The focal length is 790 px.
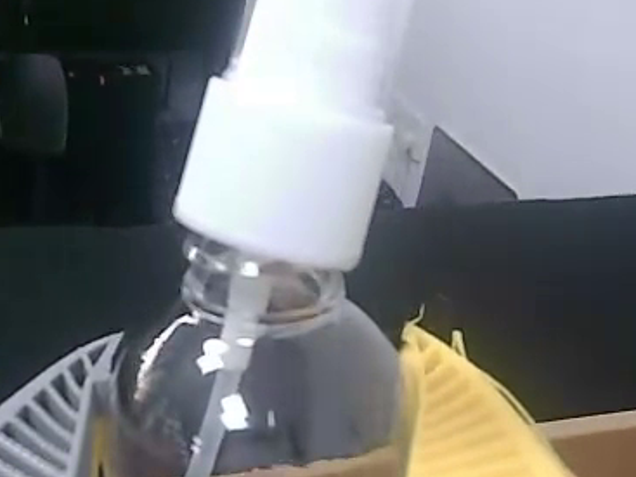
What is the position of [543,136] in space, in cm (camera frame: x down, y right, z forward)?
(-15.4, 33.4, 121.6)

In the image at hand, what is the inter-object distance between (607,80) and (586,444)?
0.949m

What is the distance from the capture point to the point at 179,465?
0.104m

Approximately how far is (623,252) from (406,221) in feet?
0.362

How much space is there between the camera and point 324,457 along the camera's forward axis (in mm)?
105

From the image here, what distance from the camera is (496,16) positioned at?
1270 mm

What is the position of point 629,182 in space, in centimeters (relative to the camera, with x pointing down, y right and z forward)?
(-7.3, 40.0, 106.7)

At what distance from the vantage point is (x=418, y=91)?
154.6cm

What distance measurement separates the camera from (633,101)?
3.391ft

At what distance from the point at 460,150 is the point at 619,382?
3.899ft

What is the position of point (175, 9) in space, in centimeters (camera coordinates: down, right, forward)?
(-49.9, -30.9, 168.4)

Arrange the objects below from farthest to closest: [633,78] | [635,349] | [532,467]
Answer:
[633,78], [635,349], [532,467]

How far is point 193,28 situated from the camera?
5.624 ft

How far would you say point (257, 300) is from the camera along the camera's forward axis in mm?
106

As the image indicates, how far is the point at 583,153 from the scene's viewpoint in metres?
1.137

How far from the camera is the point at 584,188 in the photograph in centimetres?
114.8

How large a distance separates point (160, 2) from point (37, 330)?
4.830 ft

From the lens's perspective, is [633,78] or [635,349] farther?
[633,78]

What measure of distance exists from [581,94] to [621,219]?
28.03 inches

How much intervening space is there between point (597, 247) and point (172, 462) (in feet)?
1.191

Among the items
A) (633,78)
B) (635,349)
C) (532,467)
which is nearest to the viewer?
(532,467)
